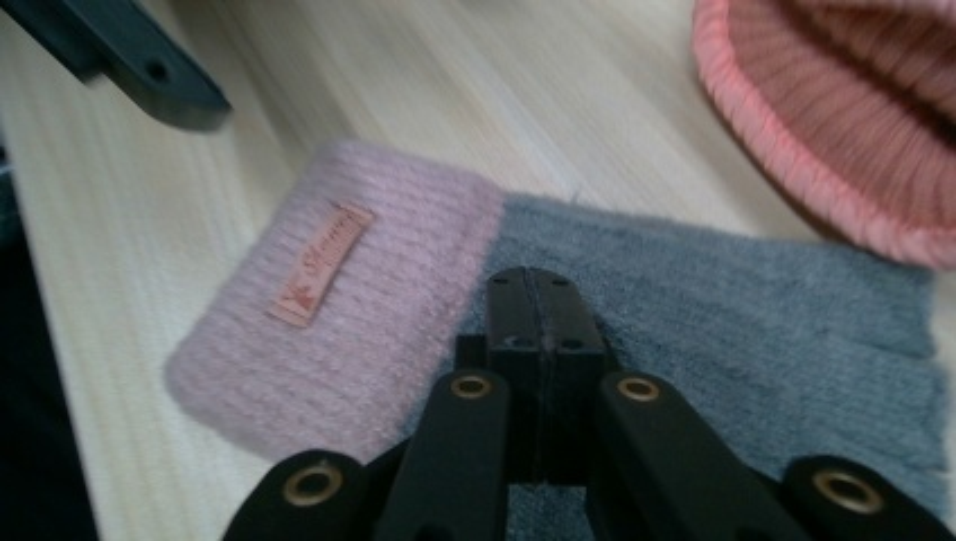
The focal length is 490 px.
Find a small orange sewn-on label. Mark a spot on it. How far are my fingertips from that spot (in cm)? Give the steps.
Where the fingertips would meet: pixel (516, 298), depth ~ 11.2 cm
Small orange sewn-on label: pixel (323, 253), depth ~ 13.5 cm
Forward = object depth - fingertip depth = 13.5 - 11.2 = 2.3 cm
Right of the fingertips ~ -5.1 cm
Down from the fingertips ~ -1.1 cm
Distance = sqrt(forward**2 + right**2 + down**2) = sqrt(2.3**2 + (-5.1)**2 + (-1.1)**2) = 5.7 cm
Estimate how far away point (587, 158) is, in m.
0.139
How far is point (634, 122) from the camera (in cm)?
14.2
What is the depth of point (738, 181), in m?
0.132
